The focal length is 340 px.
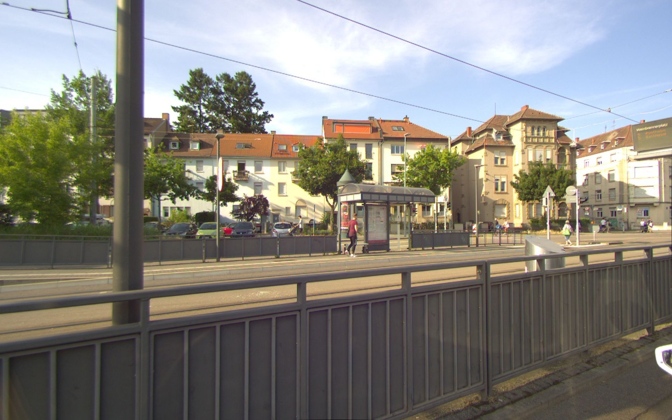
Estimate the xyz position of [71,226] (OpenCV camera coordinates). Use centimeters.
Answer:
(-1487, 76, 1920)

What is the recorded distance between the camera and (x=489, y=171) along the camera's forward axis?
51632 mm

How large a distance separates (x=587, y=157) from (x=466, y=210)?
34.2 metres

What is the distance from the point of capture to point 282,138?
2021 inches

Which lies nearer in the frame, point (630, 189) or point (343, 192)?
point (343, 192)

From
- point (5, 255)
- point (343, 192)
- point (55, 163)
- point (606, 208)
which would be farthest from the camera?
point (606, 208)

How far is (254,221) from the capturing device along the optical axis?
1679 inches

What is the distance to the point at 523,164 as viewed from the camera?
164ft

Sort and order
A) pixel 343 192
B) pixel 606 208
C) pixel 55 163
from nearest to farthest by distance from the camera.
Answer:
pixel 343 192 → pixel 55 163 → pixel 606 208

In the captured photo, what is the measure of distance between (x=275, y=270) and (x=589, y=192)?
258ft

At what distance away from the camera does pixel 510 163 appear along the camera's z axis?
170 feet

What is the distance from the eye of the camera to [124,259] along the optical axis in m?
11.3

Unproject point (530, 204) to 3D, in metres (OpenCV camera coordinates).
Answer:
(27.92, -1.16, 50.11)

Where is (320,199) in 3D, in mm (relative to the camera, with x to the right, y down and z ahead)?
(-2604, -1782, 48773)

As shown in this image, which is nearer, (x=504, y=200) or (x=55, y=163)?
(x=55, y=163)

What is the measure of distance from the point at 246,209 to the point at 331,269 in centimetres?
3261

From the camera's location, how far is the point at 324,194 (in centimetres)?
3981

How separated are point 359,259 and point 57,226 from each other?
1737 cm

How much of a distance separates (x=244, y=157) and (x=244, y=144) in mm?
3244

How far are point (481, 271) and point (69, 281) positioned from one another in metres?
10.9

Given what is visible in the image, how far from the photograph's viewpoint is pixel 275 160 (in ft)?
158

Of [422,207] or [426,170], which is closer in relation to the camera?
[426,170]

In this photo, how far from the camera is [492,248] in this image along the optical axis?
16.6 meters
